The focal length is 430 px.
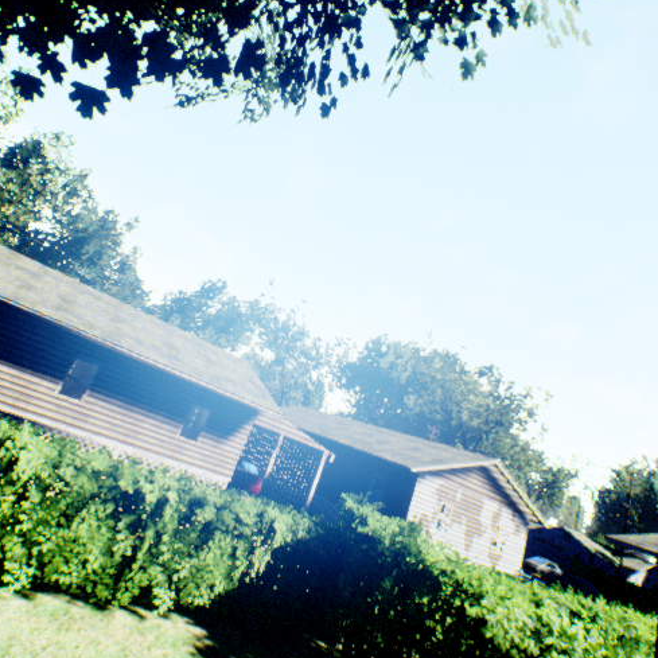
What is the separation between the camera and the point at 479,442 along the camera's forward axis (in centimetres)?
7263

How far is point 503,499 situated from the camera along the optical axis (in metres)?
26.6

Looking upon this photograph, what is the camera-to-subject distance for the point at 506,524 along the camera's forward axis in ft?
87.5

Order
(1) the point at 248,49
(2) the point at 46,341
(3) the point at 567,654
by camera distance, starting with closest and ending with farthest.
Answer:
(3) the point at 567,654, (1) the point at 248,49, (2) the point at 46,341

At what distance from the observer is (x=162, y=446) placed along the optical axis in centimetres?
1813

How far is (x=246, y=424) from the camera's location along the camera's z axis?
20.3 meters

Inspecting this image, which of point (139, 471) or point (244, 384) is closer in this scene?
point (139, 471)

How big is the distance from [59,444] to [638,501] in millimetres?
95853

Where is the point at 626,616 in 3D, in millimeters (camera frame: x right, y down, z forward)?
(11166, 10765, 17595)

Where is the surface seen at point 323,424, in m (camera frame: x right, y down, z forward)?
(-0.47, 6.95, 32.55)

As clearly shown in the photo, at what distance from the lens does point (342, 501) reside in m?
10.7

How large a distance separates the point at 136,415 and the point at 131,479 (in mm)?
9819

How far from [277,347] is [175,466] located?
4755 centimetres

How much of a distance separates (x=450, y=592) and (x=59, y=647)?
5695 mm

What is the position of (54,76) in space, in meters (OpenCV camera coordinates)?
(-5.06, -4.66, 7.39)

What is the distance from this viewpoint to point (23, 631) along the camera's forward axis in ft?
20.7

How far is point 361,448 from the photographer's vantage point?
81.8ft

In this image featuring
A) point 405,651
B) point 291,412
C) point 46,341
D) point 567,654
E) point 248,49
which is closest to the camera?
point 567,654

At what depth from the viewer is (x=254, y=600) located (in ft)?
30.7

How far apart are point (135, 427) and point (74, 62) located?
1384cm

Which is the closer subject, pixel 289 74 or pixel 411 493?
pixel 289 74

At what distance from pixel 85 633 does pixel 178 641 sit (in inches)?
62.7

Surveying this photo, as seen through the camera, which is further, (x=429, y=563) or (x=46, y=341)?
(x=46, y=341)
